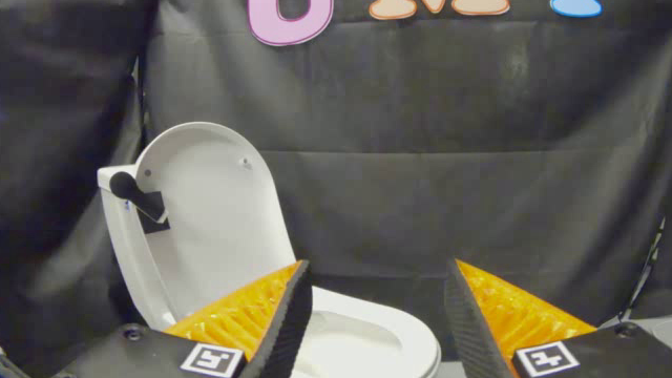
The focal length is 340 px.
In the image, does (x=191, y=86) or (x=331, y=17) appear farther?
(x=191, y=86)

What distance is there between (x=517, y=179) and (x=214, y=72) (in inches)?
33.96

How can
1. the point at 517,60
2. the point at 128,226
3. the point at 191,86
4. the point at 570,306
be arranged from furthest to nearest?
the point at 191,86
the point at 570,306
the point at 517,60
the point at 128,226

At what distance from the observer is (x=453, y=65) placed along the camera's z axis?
0.703m

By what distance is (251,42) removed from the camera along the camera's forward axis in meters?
0.839

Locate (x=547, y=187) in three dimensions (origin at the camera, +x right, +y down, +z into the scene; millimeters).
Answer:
(498, 13, 711)

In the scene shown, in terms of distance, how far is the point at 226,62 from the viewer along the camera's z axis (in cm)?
86.9

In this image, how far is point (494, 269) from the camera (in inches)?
30.91

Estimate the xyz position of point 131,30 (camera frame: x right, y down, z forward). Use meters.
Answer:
(-0.643, -0.495, 0.796)

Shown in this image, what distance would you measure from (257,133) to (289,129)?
0.092 metres

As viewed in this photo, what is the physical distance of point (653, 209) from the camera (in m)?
0.615

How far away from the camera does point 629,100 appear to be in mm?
598

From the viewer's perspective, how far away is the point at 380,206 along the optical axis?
2.713 feet

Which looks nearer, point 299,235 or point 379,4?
point 379,4

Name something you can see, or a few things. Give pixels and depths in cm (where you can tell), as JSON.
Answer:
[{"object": "white toilet", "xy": [363, 364]}, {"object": "toilet lid", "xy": [209, 204], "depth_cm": 58.9}]

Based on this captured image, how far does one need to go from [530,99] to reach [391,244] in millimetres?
526

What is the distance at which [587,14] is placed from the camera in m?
0.568

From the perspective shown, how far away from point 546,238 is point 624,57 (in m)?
0.577
